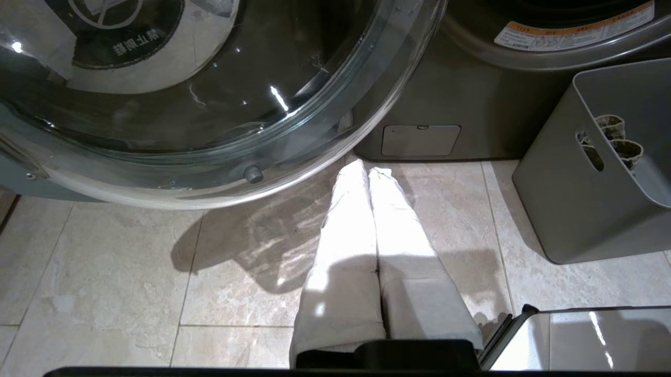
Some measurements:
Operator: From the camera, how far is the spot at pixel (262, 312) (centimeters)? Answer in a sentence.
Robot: In camera coordinates, the spot at pixel (262, 312) has a depth of 68.4 cm.
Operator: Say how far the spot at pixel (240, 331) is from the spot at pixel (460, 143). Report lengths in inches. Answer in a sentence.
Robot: From the spot at pixel (240, 331) to the spot at pixel (460, 143) it is 24.0 in.
